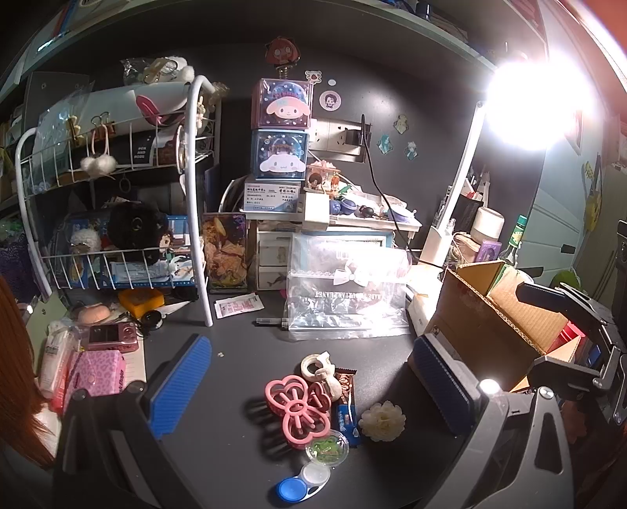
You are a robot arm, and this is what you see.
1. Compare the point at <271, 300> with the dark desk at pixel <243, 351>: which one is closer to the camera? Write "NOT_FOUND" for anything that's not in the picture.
The dark desk at pixel <243, 351>.
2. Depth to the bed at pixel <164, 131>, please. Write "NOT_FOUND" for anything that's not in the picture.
NOT_FOUND
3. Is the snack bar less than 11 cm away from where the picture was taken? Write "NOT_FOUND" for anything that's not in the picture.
Nope.
